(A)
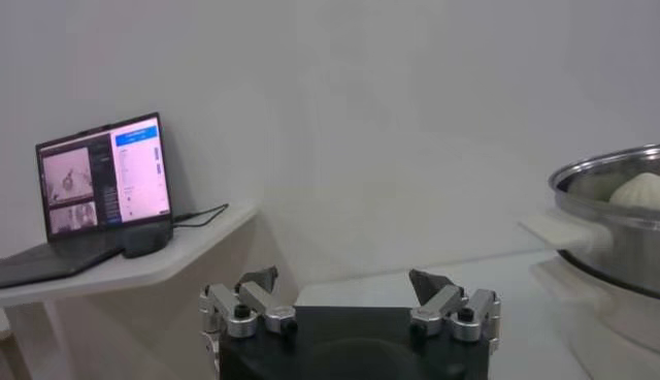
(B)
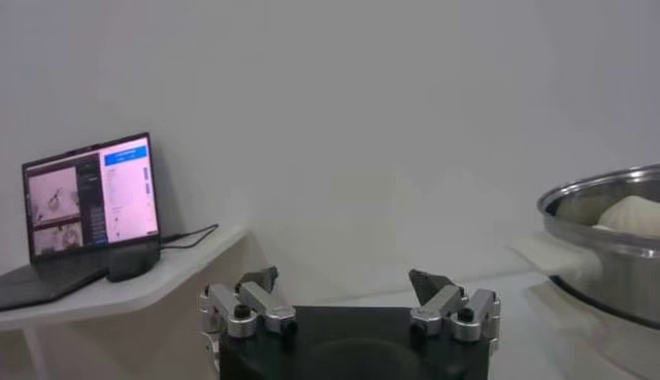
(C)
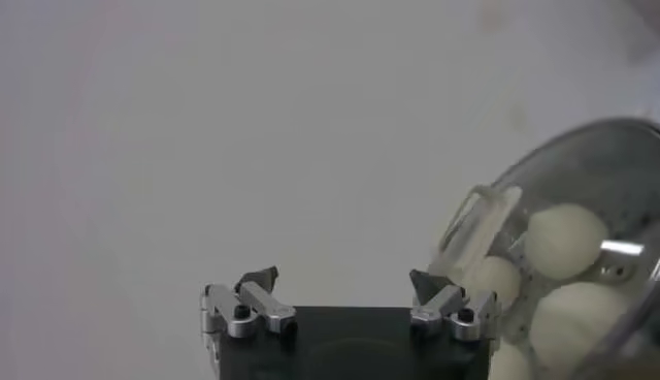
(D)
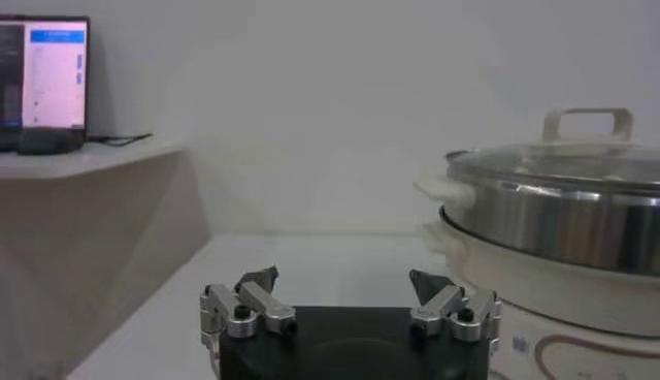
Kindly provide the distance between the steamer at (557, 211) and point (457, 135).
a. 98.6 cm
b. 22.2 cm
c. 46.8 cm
c. 46.8 cm

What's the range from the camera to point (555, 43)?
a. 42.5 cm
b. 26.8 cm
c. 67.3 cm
c. 67.3 cm

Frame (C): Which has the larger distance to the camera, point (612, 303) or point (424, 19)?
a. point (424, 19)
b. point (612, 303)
a. point (424, 19)

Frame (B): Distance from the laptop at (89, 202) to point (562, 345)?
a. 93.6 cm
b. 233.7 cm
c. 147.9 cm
a. 93.6 cm

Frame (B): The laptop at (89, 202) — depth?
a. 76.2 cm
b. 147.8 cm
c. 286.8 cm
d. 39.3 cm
a. 76.2 cm

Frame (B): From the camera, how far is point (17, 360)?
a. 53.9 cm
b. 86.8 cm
b. 86.8 cm

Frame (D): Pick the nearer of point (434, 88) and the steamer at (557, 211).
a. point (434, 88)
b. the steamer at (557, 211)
b. the steamer at (557, 211)

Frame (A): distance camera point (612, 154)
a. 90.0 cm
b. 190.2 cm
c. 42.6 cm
c. 42.6 cm

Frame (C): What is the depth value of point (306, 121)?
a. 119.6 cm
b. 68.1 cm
b. 68.1 cm

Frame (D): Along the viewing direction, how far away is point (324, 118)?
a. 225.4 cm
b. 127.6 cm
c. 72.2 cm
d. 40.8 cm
c. 72.2 cm

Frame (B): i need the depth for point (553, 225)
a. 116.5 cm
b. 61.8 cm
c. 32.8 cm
c. 32.8 cm

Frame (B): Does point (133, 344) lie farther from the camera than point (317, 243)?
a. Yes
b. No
a. Yes

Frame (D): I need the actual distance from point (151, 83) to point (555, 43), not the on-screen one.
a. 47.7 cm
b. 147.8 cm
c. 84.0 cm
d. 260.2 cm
c. 84.0 cm

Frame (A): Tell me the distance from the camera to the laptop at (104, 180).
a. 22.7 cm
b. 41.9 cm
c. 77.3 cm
c. 77.3 cm

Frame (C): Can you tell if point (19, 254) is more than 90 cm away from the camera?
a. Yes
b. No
b. No

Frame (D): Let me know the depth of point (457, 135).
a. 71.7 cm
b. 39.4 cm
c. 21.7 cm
a. 71.7 cm

